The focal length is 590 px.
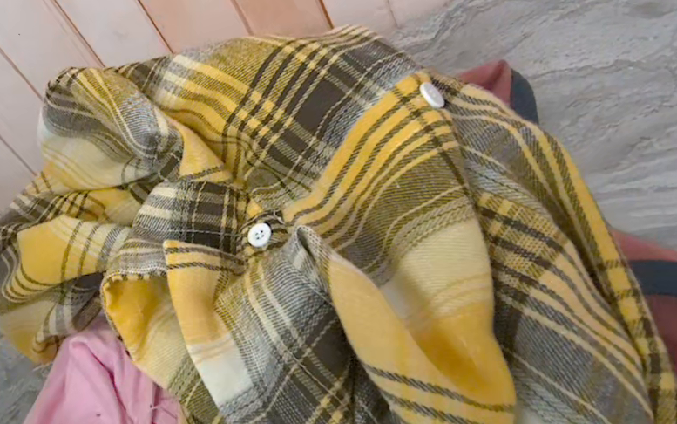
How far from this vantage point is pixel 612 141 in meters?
0.43

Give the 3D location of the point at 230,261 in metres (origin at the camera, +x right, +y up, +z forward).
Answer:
(-0.056, -0.024, 0.300)

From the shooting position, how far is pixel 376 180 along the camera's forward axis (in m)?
0.29

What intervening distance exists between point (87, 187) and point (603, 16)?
37.4 centimetres

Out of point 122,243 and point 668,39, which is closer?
point 122,243

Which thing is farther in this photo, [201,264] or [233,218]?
[233,218]

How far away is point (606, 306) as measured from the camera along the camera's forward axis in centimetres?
26.8

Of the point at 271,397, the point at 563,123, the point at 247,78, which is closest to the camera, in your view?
the point at 271,397

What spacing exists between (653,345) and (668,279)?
94mm

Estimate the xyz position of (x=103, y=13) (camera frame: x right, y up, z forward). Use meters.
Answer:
(-0.209, 0.170, 0.492)

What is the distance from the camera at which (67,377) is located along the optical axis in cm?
33.5

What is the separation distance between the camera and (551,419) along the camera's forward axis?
24.1 centimetres

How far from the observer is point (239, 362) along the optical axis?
26.9 cm

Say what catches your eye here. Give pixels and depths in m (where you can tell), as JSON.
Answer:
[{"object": "pink cloth", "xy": [107, 421], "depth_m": 0.316}, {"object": "yellow plaid shirt", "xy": [378, 267]}]

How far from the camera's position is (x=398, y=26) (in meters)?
0.58

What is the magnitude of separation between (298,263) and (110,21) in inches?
13.99

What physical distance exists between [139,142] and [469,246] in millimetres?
167

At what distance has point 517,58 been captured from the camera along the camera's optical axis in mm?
489
